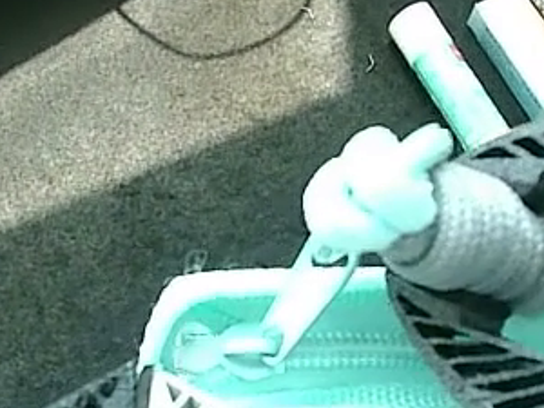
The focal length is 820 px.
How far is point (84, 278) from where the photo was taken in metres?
0.32

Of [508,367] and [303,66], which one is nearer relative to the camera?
[508,367]

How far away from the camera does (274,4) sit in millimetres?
354

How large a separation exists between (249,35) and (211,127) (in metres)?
0.04

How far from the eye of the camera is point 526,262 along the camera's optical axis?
187mm

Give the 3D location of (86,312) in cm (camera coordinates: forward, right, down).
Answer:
(32.0, -7.4, 4.3)

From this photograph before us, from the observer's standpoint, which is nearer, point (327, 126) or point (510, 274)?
point (510, 274)

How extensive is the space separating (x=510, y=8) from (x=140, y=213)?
0.546ft

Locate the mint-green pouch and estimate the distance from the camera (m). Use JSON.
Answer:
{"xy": [352, 379], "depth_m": 0.206}

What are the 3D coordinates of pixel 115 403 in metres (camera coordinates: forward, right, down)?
(0.120, -0.023, 0.030)

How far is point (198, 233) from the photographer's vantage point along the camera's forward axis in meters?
0.33

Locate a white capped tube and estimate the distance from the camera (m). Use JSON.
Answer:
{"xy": [446, 73], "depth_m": 0.330}

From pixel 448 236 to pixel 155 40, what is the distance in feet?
0.68

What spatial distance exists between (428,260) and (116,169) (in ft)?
0.61

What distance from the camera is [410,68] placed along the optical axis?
0.35 meters

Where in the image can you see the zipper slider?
(234, 356)

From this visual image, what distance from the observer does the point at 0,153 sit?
0.33 m

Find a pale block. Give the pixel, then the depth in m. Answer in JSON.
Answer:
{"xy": [524, 55], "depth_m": 0.335}

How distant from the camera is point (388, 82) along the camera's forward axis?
0.35m

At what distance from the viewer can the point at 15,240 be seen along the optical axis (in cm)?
32.6
